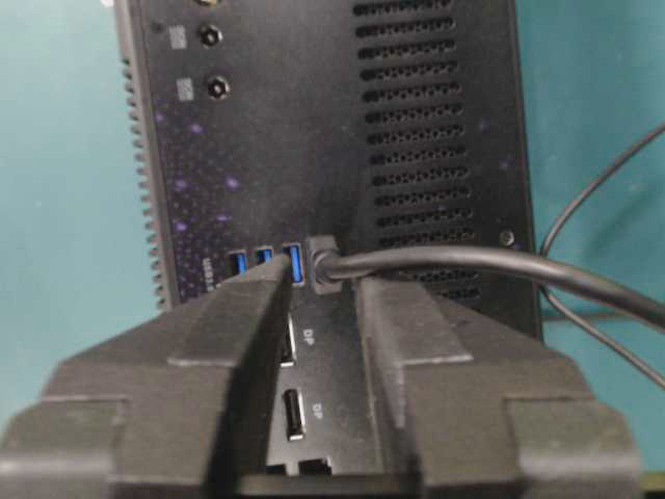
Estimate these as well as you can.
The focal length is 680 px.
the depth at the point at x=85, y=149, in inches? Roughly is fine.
16 in
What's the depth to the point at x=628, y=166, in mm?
398 mm
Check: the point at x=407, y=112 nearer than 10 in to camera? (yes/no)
yes
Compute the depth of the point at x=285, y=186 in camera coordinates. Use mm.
207 mm
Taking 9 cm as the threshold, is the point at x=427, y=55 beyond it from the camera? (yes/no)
yes
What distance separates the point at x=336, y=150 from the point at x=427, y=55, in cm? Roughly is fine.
4 cm
